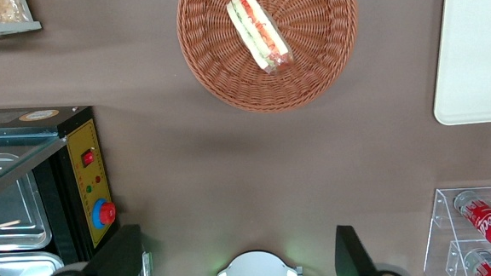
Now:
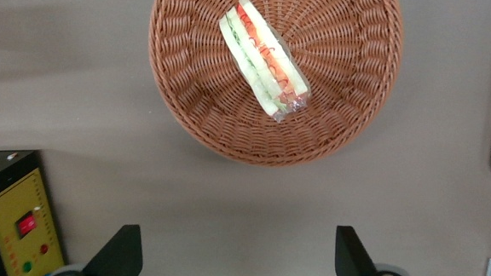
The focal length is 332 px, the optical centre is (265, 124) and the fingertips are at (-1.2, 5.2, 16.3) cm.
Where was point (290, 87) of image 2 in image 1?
[276, 49]
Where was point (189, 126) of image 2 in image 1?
[206, 83]
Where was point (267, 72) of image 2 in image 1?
[260, 40]
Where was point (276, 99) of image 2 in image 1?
[267, 57]
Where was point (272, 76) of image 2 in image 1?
[264, 42]
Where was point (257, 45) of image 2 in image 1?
[254, 22]
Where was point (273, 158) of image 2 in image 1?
[267, 106]
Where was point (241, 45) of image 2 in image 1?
[242, 22]
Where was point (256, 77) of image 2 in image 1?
[253, 44]
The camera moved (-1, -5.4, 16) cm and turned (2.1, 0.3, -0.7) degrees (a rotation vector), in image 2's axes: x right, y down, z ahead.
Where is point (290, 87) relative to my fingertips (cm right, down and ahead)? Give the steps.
In image 1: (276, 49)
Lens distortion: small
Corrected for the turn = (276, 49) rotated by (-2.1, -0.3, 0.7) degrees = (275, 62)
Disparity in y = 62 - 87 = -25 px
Pixels from centre = 62 - 124 = -62 px
Depth = (focal length × move down - pixels from centre × move ahead) / disparity = (332 × (-5.4) - (-62) × 16) / (-25) = (-1792.8 - (-992)) / (-25) = -800.8 / (-25) = 32.0 cm
Right of the camera = (x - centre x) × depth / focal length = (290 - 265) × 32.0 / 332 = 2.4 cm
Down from the camera = (y - centre y) × depth / focal length = (87 - 124) × 32.0 / 332 = -3.6 cm
Offset = (right, down, depth) - fingertips = (2.4, -3.6, 32.0) - (-1.2, 5.2, 16.3) = (3.6, -8.8, 15.7) cm
Between the fingers? no
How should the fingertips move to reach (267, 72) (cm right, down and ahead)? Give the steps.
In image 1: (260, 40)
Lens distortion: small
Corrected for the turn = (260, 40) rotated by (-2.1, -0.3, 0.7) degrees = (259, 53)
Disparity in y = 53 - 72 = -19 px
Pixels from centre = 53 - 124 = -71 px
Depth = (focal length × move down - pixels from centre × move ahead) / disparity = (332 × (-5.4) - (-71) × 16) / (-19) = (-1792.8 - (-1136)) / (-19) = -656.8 / (-19) = 34.6 cm
Right of the camera = (x - centre x) × depth / focal length = (267 - 265) × 34.6 / 332 = 0.2 cm
Down from the camera = (y - centre y) × depth / focal length = (72 - 124) × 34.6 / 332 = -5.4 cm
Offset = (right, down, depth) - fingertips = (0.2, -5.4, 34.6) - (-1.2, 5.2, 16.3) = (1.4, -10.6, 18.3) cm
Between the fingers? no
